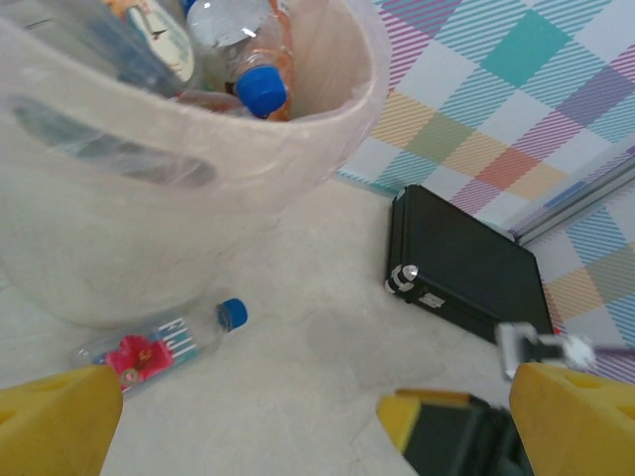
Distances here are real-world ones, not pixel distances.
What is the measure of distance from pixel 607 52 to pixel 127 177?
674mm

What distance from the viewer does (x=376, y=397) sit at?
0.478 metres

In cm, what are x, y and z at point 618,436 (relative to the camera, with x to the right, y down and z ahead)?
(4.9, 3.2, 6.2)

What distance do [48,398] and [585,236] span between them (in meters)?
0.960

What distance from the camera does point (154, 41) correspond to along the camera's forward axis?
7.85 inches

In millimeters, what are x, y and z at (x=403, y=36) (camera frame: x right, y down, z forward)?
(122, -271, 515)

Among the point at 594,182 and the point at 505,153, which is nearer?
the point at 505,153

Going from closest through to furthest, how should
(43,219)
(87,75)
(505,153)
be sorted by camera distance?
(87,75) → (43,219) → (505,153)

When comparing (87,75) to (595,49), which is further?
(595,49)

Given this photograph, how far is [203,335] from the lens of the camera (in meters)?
0.416

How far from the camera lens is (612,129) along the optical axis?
2.211 ft

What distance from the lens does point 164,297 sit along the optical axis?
1.091ft

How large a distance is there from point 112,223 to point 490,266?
584 mm

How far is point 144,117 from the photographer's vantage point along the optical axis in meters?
0.152

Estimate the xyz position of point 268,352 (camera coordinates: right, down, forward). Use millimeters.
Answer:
(-49, 128, 441)

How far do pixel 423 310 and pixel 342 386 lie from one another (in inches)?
7.97

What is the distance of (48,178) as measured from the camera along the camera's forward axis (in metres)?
0.190

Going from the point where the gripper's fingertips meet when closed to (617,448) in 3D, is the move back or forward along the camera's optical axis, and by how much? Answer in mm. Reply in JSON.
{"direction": "back", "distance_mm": 30}

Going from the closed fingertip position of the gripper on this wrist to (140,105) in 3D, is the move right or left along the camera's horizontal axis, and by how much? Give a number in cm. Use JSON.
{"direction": "left", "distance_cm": 6.6}

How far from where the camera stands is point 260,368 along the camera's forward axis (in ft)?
1.400

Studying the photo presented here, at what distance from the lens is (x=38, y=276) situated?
0.300m

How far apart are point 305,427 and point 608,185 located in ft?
2.460

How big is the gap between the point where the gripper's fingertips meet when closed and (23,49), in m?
0.149

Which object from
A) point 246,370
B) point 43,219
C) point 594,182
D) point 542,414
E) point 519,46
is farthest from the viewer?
point 594,182

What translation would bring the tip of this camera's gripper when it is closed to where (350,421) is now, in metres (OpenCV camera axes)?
(0.044, 0.174, 0.351)

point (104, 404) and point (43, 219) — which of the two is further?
point (43, 219)

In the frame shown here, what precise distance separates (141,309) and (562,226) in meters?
0.864
